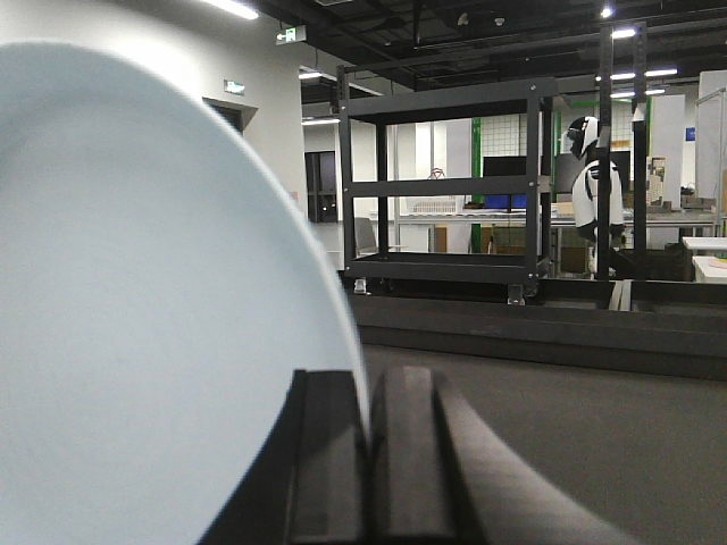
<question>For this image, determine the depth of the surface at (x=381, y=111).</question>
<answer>1893 mm.</answer>
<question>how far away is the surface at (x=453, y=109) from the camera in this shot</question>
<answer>1872 mm.</answer>
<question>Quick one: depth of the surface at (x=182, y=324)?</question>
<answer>150 mm.</answer>
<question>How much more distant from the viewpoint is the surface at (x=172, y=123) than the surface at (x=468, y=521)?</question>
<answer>71 mm.</answer>
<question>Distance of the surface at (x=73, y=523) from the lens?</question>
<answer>154 mm.</answer>
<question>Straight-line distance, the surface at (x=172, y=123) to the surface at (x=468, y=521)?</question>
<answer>114 mm.</answer>
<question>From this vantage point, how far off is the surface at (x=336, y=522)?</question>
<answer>70 mm.</answer>
